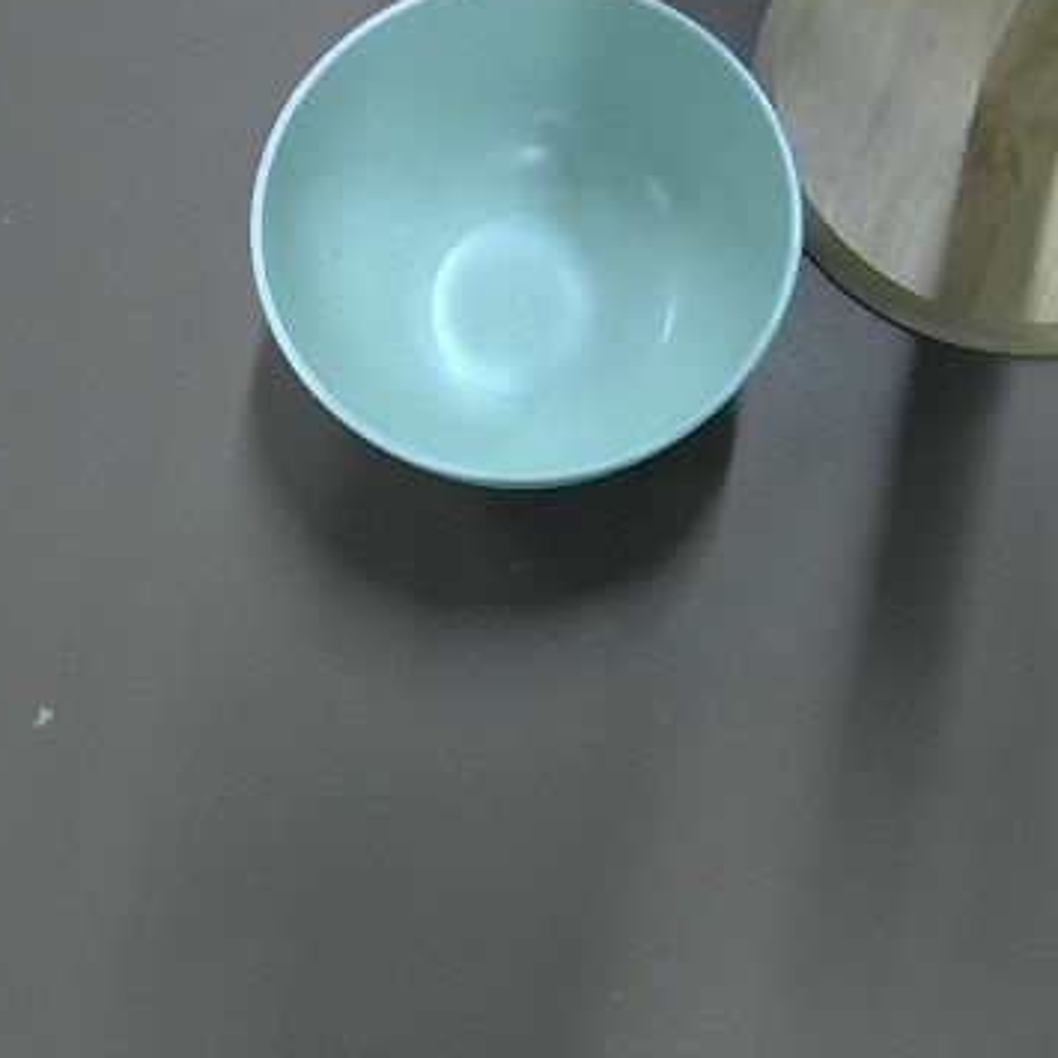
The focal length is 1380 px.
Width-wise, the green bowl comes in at 5.2 inches.
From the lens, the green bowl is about 15.0 inches away.
